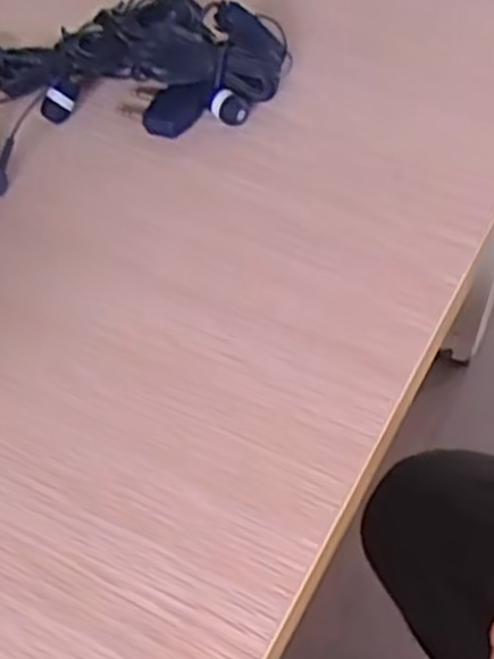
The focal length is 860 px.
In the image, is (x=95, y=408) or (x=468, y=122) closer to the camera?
(x=95, y=408)

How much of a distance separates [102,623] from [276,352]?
108 mm

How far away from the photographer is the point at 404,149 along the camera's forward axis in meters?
0.347

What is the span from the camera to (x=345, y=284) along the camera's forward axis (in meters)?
0.313

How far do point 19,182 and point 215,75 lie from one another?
0.292 feet

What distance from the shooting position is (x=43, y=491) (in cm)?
26.7

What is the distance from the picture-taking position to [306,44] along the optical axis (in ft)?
1.269

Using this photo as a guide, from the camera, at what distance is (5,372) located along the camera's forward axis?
0.295m

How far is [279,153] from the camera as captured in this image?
352 millimetres

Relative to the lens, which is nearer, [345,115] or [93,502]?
[93,502]

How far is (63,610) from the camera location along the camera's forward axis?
0.795 feet

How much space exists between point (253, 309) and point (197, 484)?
2.77 inches

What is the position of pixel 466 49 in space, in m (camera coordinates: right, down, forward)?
(0.093, -0.117, 0.383)

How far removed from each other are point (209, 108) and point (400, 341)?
0.430 feet

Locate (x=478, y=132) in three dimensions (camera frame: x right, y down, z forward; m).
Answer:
(0.093, -0.078, 0.358)

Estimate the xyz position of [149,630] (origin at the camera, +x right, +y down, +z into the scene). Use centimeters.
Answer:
(-2.8, 8.5, 23.8)

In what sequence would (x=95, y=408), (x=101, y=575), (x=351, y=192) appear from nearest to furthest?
(x=101, y=575)
(x=95, y=408)
(x=351, y=192)

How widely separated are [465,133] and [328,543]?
0.608ft

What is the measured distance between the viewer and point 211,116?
36.1 centimetres

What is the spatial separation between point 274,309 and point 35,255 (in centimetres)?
9.3

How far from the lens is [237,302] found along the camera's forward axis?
0.309m

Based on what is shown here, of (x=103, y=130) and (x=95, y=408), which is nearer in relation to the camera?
(x=95, y=408)

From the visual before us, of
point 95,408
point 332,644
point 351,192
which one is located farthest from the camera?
point 332,644
